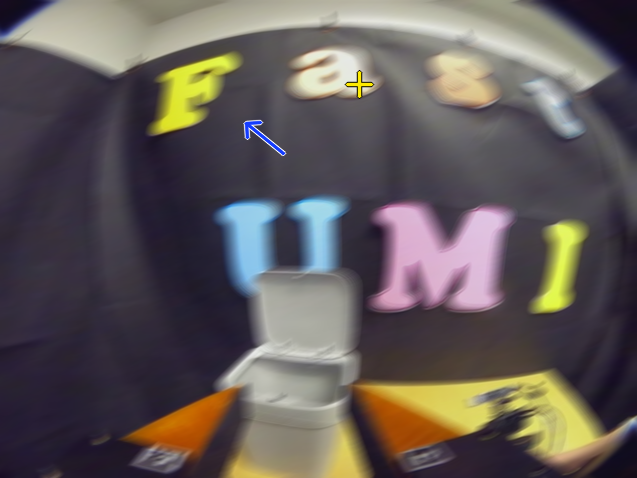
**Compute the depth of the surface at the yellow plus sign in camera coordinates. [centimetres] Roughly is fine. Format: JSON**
{"result_cm": 66}

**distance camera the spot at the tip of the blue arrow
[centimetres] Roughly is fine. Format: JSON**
{"result_cm": 71}

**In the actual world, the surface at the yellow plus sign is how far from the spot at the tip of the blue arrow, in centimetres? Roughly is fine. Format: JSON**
{"result_cm": 35}

